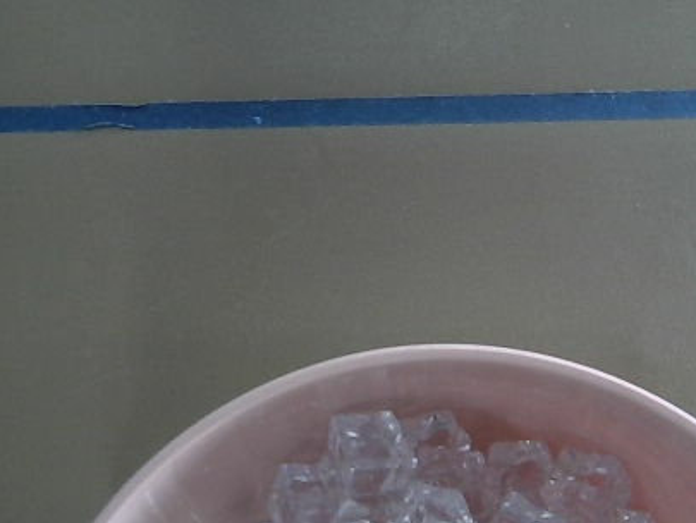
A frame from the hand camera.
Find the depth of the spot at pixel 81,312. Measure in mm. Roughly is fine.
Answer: 295 mm
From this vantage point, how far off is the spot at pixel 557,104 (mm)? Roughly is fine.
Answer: 290 mm
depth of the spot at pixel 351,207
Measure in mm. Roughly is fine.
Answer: 292 mm
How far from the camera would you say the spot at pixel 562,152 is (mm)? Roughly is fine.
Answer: 288 mm
